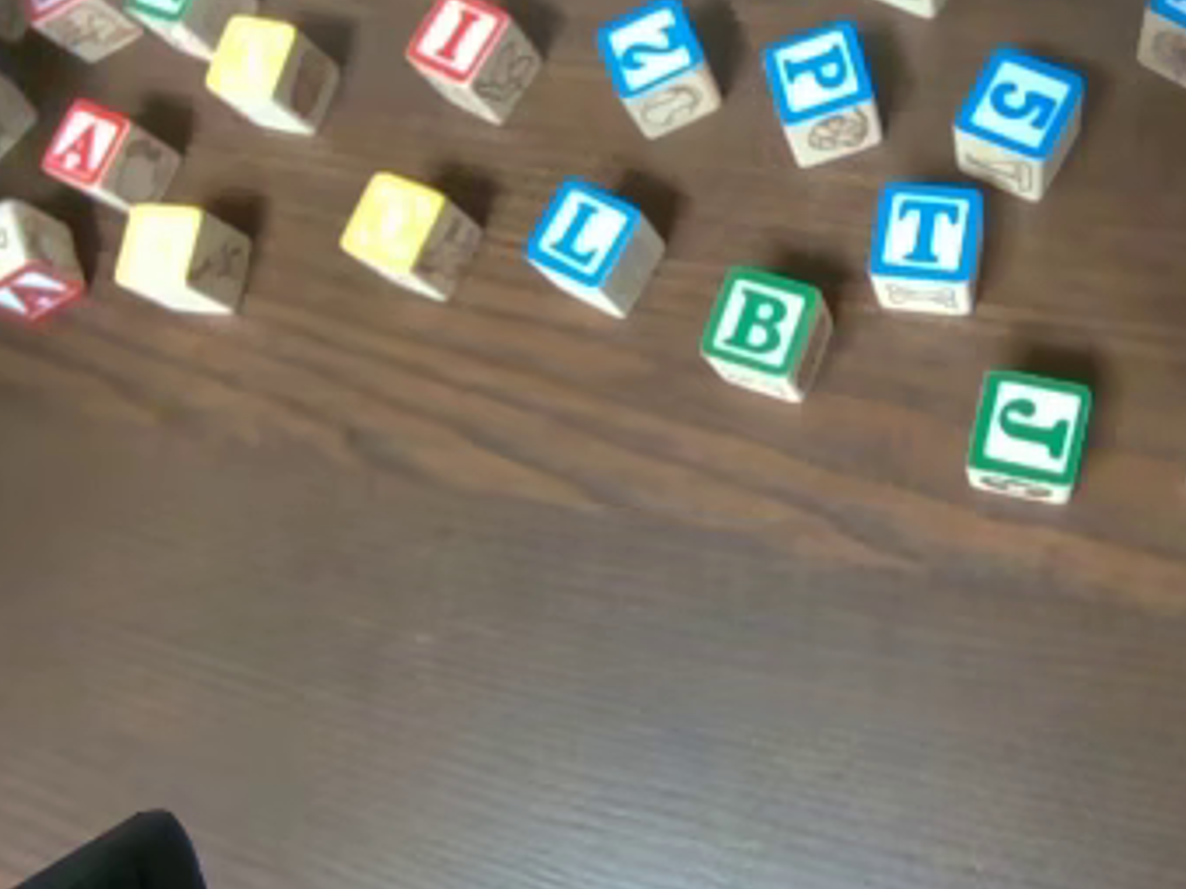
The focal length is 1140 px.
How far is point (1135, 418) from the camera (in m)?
0.343
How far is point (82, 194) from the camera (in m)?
0.454
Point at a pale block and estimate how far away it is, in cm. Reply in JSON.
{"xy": [180, 267], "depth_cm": 39.8}
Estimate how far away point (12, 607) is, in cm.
42.1
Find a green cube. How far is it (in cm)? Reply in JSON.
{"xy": [1026, 439], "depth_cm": 31.9}
